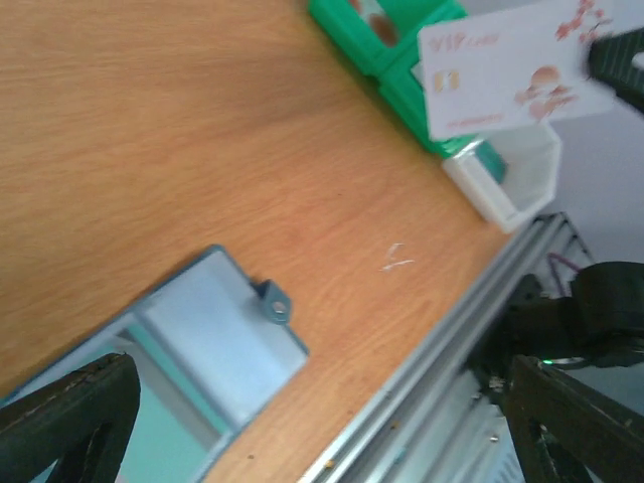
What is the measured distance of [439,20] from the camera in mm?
438

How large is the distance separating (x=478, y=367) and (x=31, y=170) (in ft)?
1.30

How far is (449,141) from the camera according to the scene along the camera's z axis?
44.1 centimetres

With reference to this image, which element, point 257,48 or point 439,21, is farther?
point 439,21

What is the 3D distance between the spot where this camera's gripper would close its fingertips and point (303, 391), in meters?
0.20

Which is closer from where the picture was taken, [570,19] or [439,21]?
[570,19]

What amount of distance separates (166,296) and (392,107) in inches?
13.56

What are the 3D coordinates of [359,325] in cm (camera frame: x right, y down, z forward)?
(3.4, 7.3, 32.9)

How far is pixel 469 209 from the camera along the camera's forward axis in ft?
1.61

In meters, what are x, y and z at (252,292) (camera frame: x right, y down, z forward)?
(-0.044, 0.035, 0.259)

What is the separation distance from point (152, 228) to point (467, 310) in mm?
327

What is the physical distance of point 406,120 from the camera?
459 millimetres

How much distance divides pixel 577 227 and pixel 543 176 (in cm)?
22.9

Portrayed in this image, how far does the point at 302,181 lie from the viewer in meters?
0.35

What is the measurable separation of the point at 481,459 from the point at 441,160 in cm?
32.9

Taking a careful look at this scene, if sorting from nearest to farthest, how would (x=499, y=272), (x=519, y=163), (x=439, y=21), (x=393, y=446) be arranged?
(x=393, y=446) → (x=439, y=21) → (x=499, y=272) → (x=519, y=163)

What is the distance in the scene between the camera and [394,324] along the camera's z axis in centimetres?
35.3

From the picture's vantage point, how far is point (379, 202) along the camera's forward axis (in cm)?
39.8

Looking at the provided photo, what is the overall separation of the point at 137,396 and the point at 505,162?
0.60 m

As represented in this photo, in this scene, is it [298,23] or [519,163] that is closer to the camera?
[298,23]

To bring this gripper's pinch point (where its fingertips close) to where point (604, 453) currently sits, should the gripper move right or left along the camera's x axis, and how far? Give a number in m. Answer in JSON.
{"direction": "right", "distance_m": 0.045}

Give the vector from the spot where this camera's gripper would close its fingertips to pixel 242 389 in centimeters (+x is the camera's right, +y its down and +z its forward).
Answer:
(-4.8, 5.9, 14.6)

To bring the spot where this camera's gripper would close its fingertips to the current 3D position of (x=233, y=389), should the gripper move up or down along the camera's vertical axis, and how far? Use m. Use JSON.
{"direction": "down", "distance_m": 0.059}

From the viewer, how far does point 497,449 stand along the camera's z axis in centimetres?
36.7

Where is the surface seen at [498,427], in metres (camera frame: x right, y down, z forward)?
(0.173, 0.182, 0.376)

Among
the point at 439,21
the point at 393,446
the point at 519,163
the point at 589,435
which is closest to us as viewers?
the point at 589,435

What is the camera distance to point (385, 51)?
0.42m
